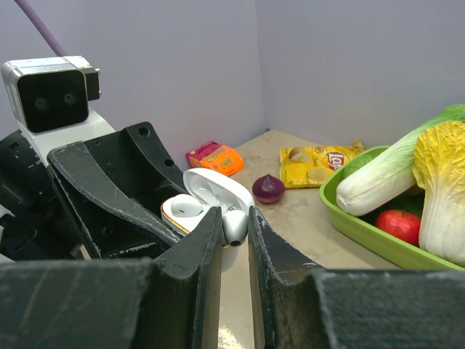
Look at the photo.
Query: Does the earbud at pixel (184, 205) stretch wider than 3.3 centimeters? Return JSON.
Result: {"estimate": false}
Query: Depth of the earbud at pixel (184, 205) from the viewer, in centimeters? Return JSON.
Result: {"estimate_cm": 16.1}
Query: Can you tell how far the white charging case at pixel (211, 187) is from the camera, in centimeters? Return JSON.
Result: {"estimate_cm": 16.6}
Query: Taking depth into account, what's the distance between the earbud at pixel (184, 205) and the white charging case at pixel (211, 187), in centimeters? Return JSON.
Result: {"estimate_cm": 1.8}
